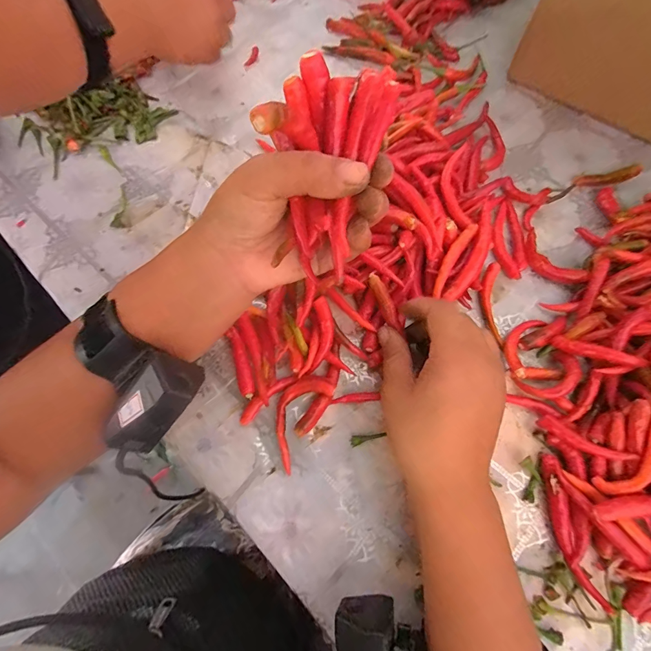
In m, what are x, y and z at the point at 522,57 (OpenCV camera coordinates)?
(0.200, -0.273, 0.372)

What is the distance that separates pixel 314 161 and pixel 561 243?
263 mm

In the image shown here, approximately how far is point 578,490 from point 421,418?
13.5cm

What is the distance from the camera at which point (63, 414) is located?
0.227 meters

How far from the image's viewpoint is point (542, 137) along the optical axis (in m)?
0.368

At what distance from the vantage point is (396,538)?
0.818ft

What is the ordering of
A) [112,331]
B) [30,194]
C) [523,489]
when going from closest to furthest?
[112,331] → [523,489] → [30,194]

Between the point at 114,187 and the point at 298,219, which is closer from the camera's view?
the point at 298,219

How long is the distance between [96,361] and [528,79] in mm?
478

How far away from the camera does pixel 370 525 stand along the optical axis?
252 millimetres

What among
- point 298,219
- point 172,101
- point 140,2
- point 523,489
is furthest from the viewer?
point 172,101

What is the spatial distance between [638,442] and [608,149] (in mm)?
292

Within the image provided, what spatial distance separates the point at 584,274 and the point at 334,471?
25.8cm

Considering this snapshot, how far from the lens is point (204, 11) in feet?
1.063

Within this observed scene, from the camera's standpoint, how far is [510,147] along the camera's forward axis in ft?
1.195

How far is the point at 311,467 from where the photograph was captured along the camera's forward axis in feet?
0.866

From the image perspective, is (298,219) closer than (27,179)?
Yes

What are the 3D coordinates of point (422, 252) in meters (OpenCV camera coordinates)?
(0.078, -0.059, 0.296)

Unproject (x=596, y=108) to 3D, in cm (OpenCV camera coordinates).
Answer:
(27.9, -22.4, 37.6)

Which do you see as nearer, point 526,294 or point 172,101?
point 526,294

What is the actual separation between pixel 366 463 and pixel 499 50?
0.465 meters

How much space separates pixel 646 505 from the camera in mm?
232

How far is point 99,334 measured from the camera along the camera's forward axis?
223 mm
